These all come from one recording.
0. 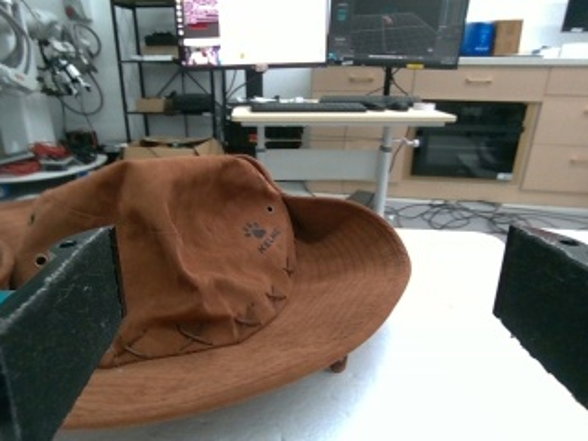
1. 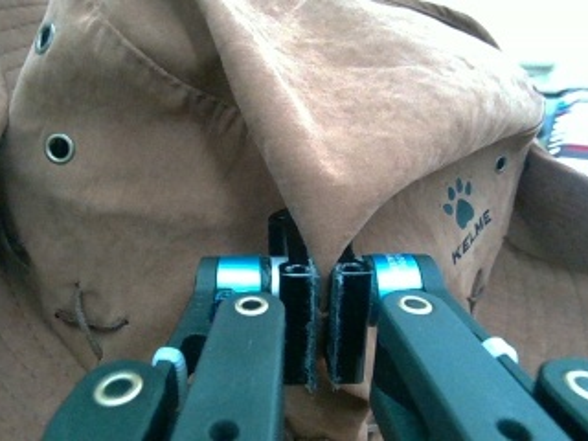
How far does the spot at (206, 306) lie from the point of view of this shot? 8.0 cm.
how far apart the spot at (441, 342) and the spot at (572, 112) 173.3 cm.
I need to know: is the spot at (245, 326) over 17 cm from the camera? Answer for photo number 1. No.
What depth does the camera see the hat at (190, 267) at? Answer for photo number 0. 24.9 cm.
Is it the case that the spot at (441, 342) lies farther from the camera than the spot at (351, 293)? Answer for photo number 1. No.
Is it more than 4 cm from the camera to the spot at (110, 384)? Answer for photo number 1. Yes.
